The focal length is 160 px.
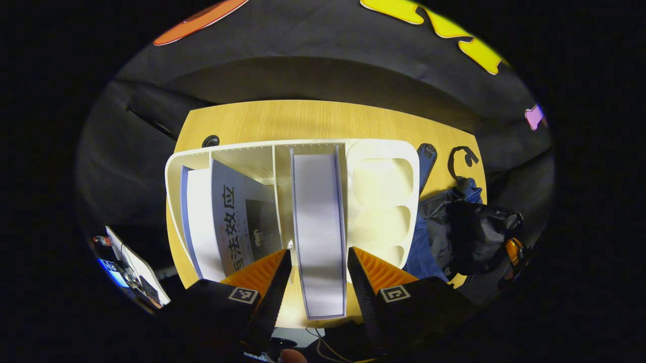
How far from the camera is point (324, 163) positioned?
0.423ft

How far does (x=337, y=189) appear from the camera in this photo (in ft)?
0.416

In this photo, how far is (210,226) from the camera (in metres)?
0.089

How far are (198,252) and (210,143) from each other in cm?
35.3

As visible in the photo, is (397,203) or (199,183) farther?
(397,203)

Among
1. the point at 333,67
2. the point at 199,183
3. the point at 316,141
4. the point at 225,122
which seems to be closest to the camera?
the point at 199,183

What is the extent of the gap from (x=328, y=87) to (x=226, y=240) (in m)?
0.398

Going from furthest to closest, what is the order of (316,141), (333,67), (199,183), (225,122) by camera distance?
(225,122), (333,67), (316,141), (199,183)

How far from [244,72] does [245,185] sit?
12.39 inches

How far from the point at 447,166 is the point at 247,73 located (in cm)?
60.8

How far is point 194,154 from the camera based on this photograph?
148mm

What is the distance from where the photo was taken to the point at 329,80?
0.980ft

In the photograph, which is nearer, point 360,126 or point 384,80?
point 384,80

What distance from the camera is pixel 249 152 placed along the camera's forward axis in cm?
16.5

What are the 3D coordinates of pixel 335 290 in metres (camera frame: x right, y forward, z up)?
(0.012, 0.112, -0.107)

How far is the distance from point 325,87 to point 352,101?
9.4cm

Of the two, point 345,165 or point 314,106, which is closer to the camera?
point 345,165

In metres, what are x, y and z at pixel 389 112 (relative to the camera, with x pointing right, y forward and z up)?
(0.195, 0.395, 0.237)

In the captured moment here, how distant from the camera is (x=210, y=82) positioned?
0.246 m

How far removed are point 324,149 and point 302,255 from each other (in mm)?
123

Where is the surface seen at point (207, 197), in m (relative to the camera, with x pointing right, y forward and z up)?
(-0.081, 0.092, -0.011)

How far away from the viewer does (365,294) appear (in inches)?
3.01

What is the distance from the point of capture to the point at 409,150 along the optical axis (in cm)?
16.4
